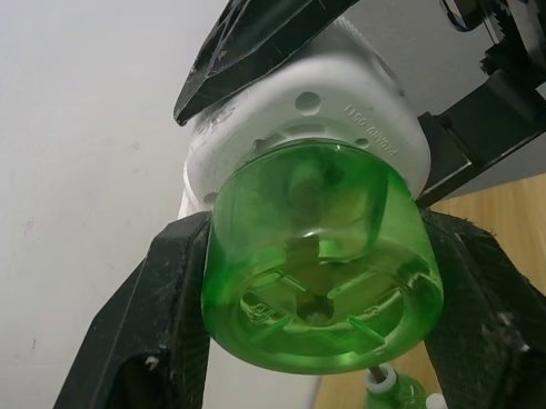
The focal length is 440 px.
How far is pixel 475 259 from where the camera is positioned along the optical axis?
7.0 centimetres

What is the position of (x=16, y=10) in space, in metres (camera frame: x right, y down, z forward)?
(-0.193, -0.146, 0.325)

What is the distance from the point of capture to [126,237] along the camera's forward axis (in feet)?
1.150

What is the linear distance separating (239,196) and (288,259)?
20 millimetres

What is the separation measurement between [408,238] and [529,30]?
0.203ft

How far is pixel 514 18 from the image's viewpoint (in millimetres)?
100

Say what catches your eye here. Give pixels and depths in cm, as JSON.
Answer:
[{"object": "green liquid bottle", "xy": [317, 273], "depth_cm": 7.2}]

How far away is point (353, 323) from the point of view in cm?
8.0

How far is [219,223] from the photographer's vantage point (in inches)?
3.30

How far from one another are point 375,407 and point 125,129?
0.955ft

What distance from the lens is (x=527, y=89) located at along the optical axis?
11.8 centimetres

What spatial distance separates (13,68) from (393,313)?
1.095 ft

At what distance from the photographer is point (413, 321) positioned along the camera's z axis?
0.076m

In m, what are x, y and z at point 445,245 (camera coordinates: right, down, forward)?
(0.030, 0.007, 0.077)

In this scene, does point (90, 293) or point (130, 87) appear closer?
point (90, 293)

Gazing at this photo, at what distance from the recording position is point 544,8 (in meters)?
0.084

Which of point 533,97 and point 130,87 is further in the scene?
point 130,87
